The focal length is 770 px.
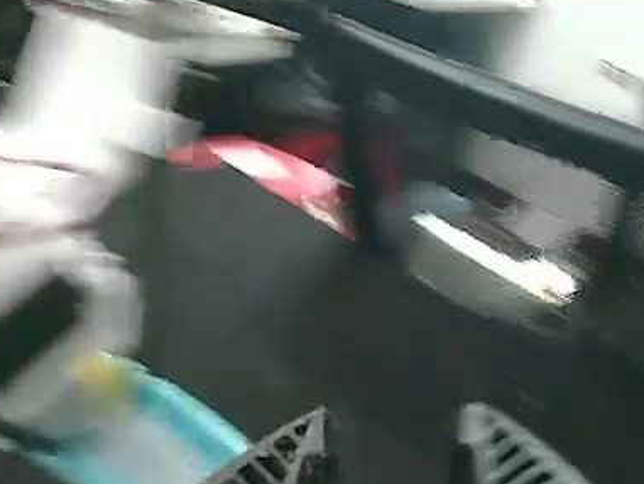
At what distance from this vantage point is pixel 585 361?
52.2 centimetres

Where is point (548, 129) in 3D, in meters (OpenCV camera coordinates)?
(0.156, -0.078, 0.522)

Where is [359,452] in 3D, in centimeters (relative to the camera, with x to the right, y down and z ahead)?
(2.1, 12.1, 43.6)

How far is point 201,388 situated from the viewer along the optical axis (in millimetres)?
476

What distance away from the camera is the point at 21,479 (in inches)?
16.31

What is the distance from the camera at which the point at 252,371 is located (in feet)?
1.612

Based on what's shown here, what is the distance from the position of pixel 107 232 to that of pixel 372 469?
0.318 m

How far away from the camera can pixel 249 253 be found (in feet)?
2.029

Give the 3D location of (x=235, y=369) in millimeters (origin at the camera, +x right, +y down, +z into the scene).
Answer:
(-55, 82, 492)

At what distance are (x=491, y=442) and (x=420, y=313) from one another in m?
0.454

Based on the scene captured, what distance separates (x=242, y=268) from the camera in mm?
598

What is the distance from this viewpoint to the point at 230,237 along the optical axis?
2.085ft

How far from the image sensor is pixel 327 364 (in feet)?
1.649

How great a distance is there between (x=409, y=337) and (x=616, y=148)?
7.45 inches

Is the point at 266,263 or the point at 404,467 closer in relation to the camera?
the point at 404,467

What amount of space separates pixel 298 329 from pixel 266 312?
0.029 metres

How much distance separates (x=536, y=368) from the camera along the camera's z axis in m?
0.513

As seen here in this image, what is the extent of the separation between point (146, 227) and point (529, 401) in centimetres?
34.0

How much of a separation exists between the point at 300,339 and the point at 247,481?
0.419 metres
